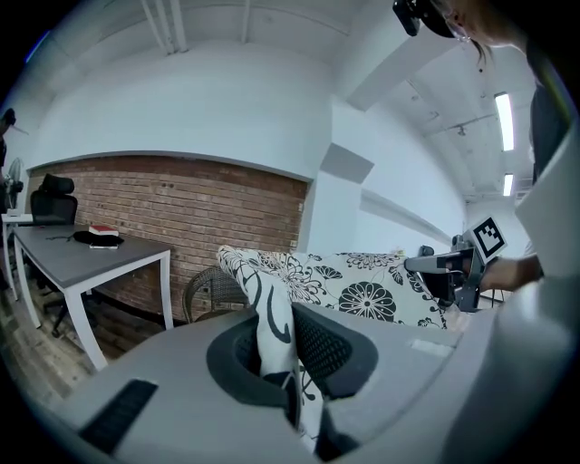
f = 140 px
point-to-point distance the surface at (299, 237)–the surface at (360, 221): 66 cm.
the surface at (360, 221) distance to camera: 128 cm.
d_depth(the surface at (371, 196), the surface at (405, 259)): 99 cm.
